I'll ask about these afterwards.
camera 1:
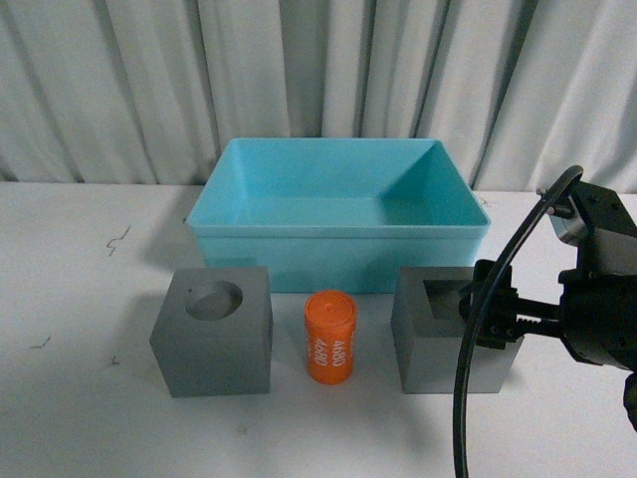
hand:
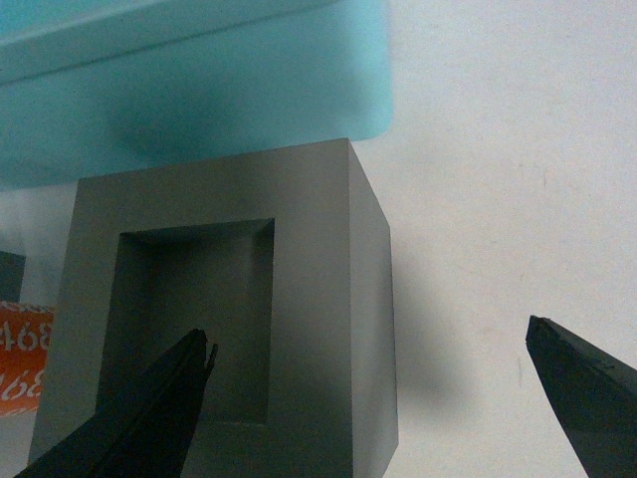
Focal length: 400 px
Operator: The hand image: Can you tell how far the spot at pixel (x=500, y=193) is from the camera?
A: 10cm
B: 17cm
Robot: B
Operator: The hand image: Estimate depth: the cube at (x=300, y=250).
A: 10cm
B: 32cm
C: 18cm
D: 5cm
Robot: A
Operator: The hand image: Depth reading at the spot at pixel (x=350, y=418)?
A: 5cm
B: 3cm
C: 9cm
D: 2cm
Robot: C
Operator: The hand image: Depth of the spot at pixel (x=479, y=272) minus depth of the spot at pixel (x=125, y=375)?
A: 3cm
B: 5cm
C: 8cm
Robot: B
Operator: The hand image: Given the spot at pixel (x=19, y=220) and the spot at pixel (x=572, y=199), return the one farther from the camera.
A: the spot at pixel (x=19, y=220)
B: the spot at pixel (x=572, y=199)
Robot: A
